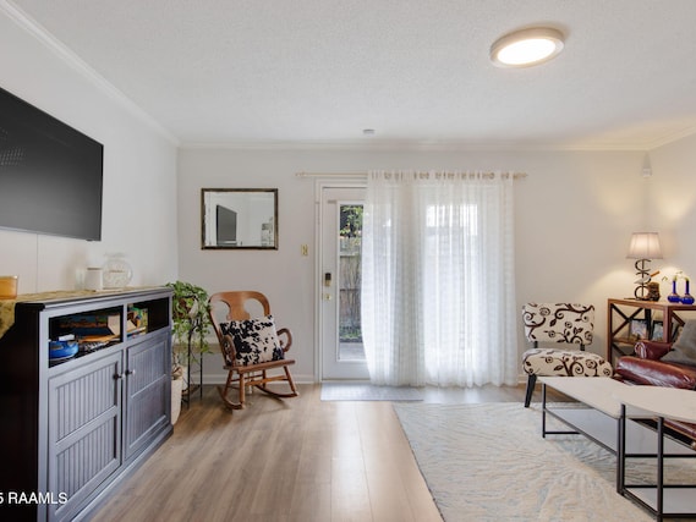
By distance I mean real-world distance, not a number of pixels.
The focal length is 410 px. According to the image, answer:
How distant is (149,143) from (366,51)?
213 cm

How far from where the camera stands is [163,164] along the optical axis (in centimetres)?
376

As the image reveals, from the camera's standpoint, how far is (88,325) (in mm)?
2167

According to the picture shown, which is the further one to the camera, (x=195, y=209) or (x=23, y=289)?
(x=195, y=209)

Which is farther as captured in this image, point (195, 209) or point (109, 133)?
point (195, 209)

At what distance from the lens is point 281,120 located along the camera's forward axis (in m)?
3.44

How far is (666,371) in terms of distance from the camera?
272 cm

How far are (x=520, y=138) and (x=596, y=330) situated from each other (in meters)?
2.09

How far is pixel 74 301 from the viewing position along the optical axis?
186 cm

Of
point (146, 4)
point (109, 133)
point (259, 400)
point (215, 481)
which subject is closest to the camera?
point (146, 4)

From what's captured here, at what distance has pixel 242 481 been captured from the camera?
227 cm

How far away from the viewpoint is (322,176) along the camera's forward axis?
4.10 m

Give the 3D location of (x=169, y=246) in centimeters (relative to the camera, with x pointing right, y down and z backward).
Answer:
(-169, -14, -389)

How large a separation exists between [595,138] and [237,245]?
3.60m

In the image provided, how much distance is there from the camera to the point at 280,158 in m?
4.10

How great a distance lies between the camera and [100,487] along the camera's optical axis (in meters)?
2.06

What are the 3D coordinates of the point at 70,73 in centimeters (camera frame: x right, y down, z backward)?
(-165, -111, -244)

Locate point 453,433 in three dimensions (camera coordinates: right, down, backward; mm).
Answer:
(746, 1220, -2901)

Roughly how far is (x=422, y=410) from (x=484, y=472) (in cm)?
103

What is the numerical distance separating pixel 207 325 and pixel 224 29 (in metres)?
2.45

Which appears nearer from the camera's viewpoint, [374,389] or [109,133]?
[109,133]

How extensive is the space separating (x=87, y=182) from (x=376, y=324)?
103 inches

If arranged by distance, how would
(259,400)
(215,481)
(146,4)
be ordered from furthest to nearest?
1. (259,400)
2. (215,481)
3. (146,4)
